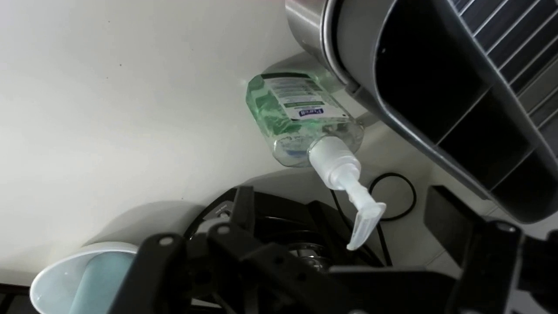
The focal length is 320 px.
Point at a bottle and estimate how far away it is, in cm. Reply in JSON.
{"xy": [312, 133], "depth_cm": 22.8}
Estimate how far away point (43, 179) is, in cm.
29.3
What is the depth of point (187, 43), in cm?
26.2
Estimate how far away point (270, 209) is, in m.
0.369
